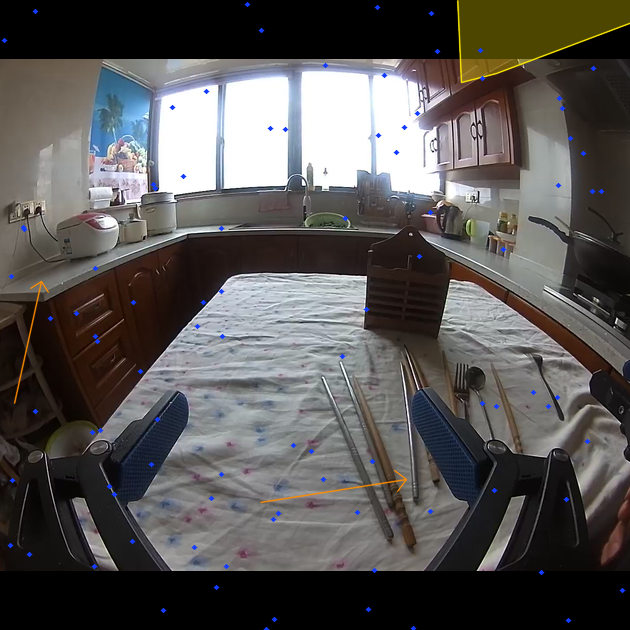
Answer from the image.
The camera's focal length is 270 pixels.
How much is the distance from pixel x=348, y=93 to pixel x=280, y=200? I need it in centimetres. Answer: 120cm
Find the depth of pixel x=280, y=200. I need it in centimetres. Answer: 196cm
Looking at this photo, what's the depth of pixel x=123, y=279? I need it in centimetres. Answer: 96cm
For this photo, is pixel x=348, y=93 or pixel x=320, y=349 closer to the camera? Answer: Pixel x=320, y=349
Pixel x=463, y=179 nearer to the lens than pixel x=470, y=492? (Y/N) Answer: N
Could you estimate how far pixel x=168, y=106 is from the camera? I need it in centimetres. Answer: 172cm
